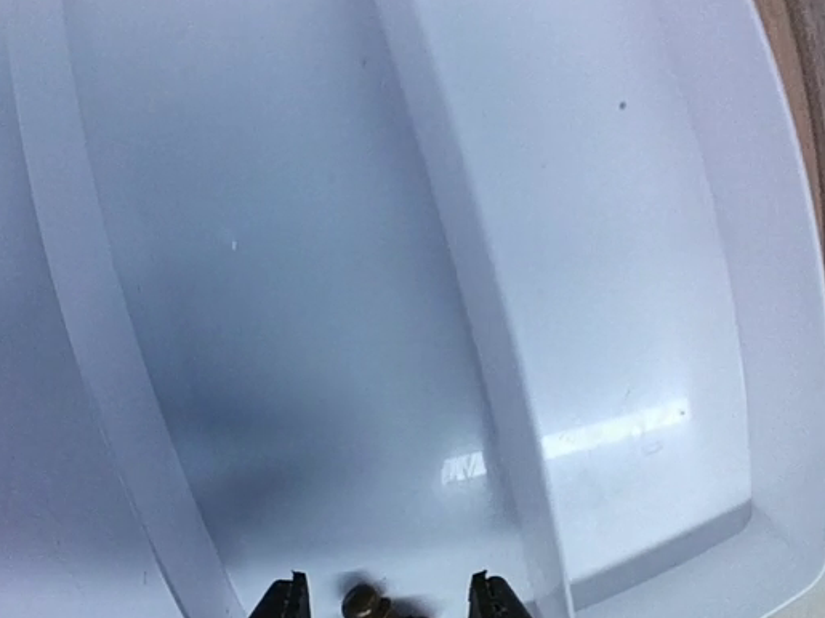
(1) What is the depth gap between the gripper fingertips and the white divided tray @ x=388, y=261, along the approach direction only? I need it in centimeters.
Solution: 6 cm
(2) Is my end effector aligned on the white divided tray inside 1.9 cm? Return a boolean.
Solution: false
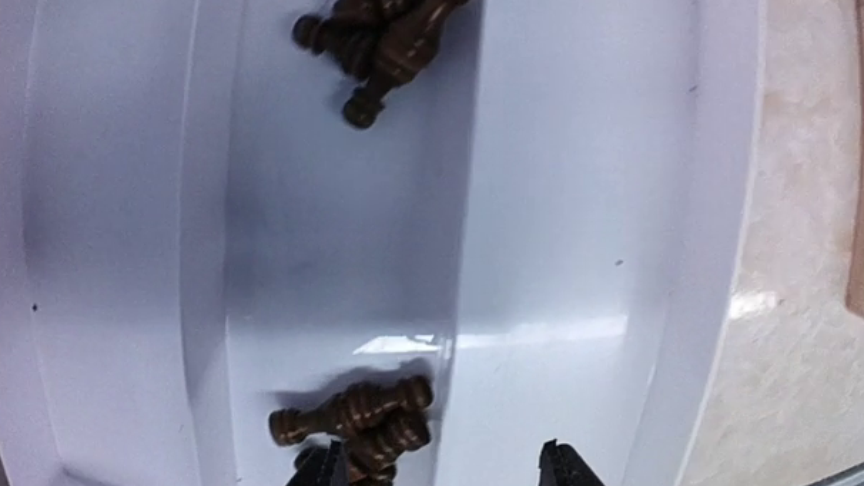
(3) What is the depth gap between the gripper fingertips and the white divided tray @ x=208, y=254, along the approach direction only? I need it in centimeters.
Solution: 7 cm
